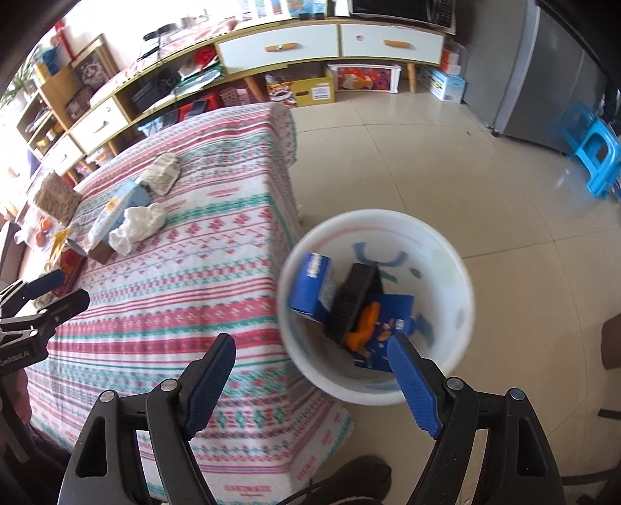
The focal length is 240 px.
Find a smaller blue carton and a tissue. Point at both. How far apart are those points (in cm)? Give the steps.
Smaller blue carton: pixel (311, 297), depth ~ 21.2 cm
Tissue: pixel (141, 222), depth ~ 22.2 cm
Offset in the image plane ~ 21.4 cm
Depth offset = 22.2 - 21.2 = 1.0 cm
Straight-line distance = sqrt(offset in the image plane**2 + depth offset**2) = sqrt(21.4**2 + 1.0**2) = 21.4 cm
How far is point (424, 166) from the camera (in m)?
0.654
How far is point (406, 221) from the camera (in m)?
0.226
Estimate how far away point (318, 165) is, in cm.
68.4
